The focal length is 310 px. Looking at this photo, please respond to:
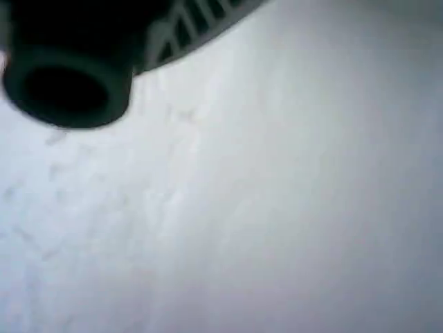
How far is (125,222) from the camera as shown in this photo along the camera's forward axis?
9.14 inches

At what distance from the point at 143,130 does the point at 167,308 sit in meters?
0.138

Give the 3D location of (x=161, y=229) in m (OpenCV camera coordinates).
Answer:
(-0.042, 0.051, 0.235)

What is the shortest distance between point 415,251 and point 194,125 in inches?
7.92

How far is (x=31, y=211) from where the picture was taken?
0.226 metres

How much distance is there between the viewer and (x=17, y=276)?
0.764 ft

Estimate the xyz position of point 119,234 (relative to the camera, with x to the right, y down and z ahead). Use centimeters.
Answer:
(-7.2, 5.4, 23.3)

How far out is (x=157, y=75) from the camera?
21.7cm

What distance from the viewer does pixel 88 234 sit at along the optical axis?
232 mm

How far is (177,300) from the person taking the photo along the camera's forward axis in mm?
244

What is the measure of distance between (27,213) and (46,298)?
66 mm

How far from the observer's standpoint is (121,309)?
0.242m

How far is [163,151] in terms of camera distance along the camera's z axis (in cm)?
22.6

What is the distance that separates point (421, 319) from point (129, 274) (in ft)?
0.793

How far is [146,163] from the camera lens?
22.7cm

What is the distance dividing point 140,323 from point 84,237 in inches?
3.15

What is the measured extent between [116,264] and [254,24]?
200 millimetres

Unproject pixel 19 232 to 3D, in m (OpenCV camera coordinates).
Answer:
(-0.143, 0.051, 0.228)
